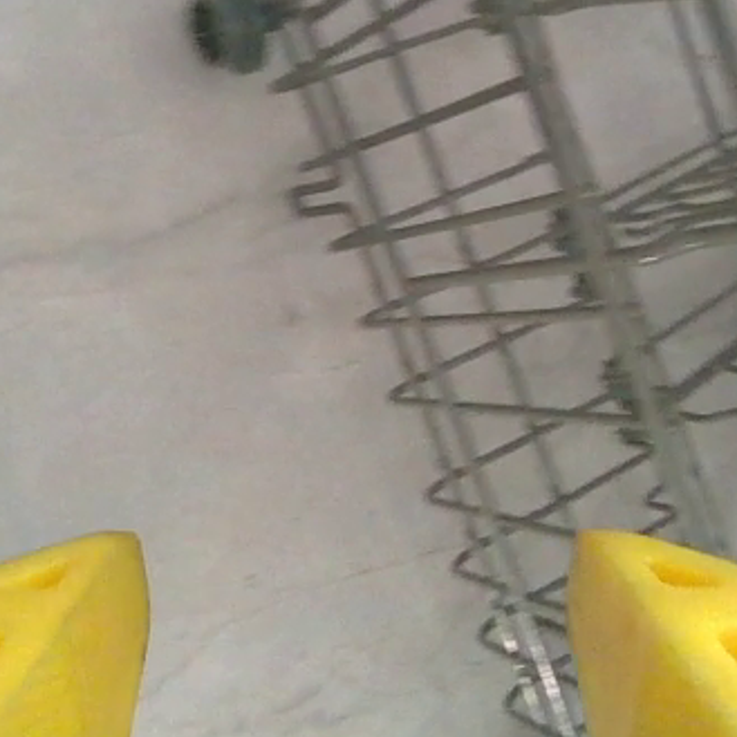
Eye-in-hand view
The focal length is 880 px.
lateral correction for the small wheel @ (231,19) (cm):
left by 4
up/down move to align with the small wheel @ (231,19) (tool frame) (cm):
up by 1
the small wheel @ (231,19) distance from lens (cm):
30
